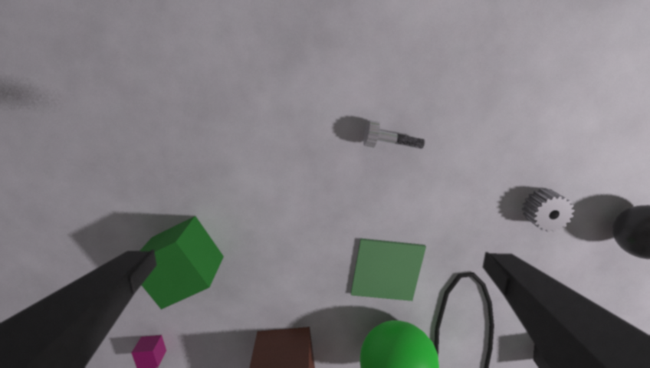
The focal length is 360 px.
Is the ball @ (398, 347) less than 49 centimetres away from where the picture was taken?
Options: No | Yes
Yes
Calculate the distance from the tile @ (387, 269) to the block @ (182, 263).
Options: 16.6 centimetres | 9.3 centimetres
16.6 centimetres
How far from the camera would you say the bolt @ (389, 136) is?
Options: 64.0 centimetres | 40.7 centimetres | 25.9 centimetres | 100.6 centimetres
25.9 centimetres
